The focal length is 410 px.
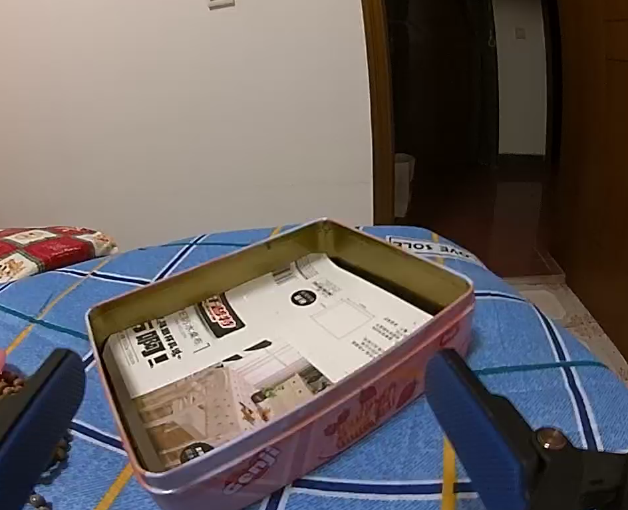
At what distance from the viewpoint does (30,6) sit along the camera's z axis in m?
1.038

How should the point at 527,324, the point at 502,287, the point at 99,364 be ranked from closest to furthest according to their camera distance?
the point at 99,364
the point at 527,324
the point at 502,287

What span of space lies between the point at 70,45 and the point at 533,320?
154.4 cm

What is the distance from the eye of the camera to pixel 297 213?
4.518ft

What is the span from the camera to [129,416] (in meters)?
0.203

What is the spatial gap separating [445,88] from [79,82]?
2.290 meters

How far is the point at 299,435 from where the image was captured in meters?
0.158

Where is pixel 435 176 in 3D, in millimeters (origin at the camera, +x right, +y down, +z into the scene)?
(845, -525, 2686)

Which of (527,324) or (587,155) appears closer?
(527,324)

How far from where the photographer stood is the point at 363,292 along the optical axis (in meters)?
0.296

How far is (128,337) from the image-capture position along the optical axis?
0.251m

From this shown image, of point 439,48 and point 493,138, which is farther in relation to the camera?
point 493,138

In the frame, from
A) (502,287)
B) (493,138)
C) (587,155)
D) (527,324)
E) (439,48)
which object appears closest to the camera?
(527,324)

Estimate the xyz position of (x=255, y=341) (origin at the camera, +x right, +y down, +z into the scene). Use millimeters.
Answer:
(-37, 57, 262)

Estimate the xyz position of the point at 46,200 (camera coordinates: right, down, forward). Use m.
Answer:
(-1.087, -0.219, 1.403)

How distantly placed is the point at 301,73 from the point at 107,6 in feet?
2.351

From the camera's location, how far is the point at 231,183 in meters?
1.340

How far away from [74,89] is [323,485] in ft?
4.962

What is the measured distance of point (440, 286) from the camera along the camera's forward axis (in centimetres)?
24.8

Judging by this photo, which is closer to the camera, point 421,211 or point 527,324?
point 527,324

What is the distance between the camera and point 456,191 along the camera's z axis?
2.466m

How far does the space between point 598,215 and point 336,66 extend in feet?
3.287

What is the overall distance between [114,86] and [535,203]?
231.6 cm
